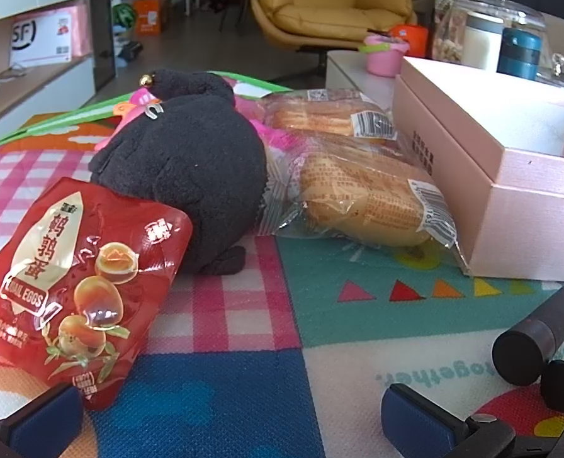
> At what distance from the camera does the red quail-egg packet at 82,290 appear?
15.0 cm.
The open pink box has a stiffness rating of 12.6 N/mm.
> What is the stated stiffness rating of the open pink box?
The stated stiffness rating of the open pink box is 12.6 N/mm.
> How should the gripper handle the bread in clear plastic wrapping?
It should grasp the wrapped bread gently so that the soft contents are not crushed.
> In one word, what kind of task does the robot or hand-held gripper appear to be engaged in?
Grasping
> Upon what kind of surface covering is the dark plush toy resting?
On a colourful patterned mat.
